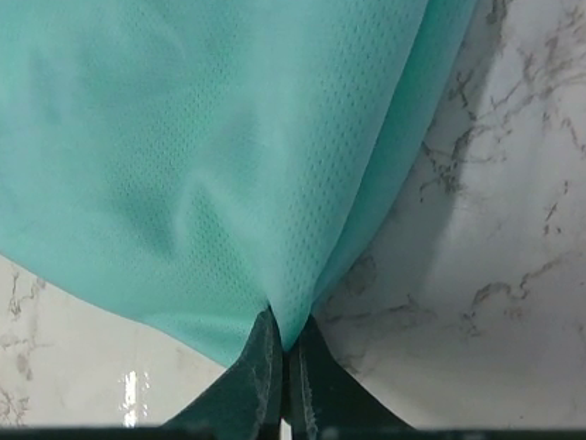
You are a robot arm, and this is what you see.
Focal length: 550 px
Q: I'm trying to tell which is farther from the camera, point <13, 419> or point <132, 200>.
A: Point <13, 419>
Q: Determine whether point <188, 422> is positioned at a distance of less than 6 inches from the camera. (yes/no)
A: Yes
Q: Point <468, 263> — depth?
A: 4.8 inches
Q: Find out if point <150, 54> is farther than 10 inches from the camera
(yes/no)
A: No
Q: Point <544, 412>: less than 2.9 inches from camera? (yes/no)
A: No
Q: How distant is point <468, 263> from point <544, 412>?
A: 1.4 inches
